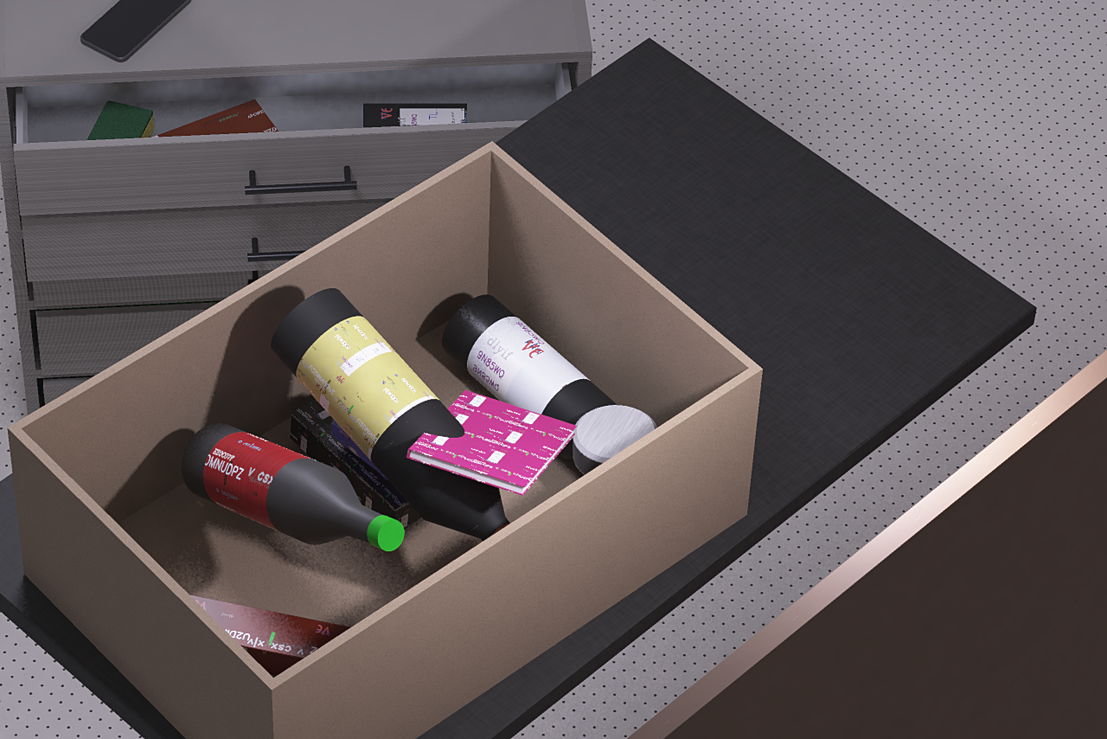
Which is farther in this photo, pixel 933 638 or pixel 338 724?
pixel 338 724

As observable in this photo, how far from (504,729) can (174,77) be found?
4.140ft

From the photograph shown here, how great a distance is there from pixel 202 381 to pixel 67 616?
264 millimetres

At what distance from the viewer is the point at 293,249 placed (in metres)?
4.747

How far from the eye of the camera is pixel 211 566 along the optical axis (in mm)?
3779

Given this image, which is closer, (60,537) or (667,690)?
(60,537)

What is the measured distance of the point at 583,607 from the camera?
372.6 cm

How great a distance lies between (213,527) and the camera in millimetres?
3812

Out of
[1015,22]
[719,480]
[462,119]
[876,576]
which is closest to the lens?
[876,576]

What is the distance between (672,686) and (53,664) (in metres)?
0.788

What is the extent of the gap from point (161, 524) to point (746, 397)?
601 mm

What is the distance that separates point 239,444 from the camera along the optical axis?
145.49 inches

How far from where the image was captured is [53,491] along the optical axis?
3594mm

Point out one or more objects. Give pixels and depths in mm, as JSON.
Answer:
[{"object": "book", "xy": [495, 443], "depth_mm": 3645}]

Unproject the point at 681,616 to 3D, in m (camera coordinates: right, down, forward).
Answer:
(0.165, 0.319, 4.954)

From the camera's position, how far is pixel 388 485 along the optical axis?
3797 mm

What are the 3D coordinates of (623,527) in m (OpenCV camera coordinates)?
(0.068, 0.152, 3.683)

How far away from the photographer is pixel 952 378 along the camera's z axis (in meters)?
3.992
